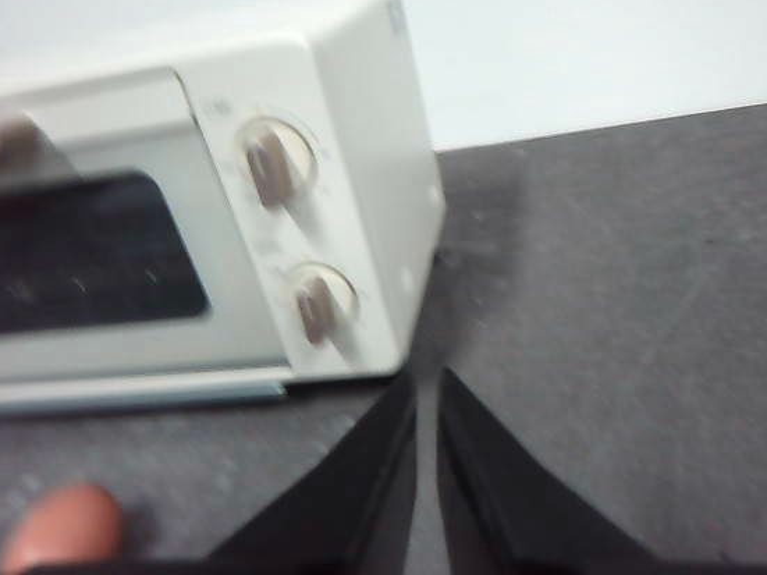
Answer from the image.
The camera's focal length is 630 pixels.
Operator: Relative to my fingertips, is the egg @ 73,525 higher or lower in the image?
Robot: lower
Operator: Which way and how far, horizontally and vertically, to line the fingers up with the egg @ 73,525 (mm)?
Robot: 157 left, 149 down
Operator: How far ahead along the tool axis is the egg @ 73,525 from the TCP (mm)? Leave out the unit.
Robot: 112
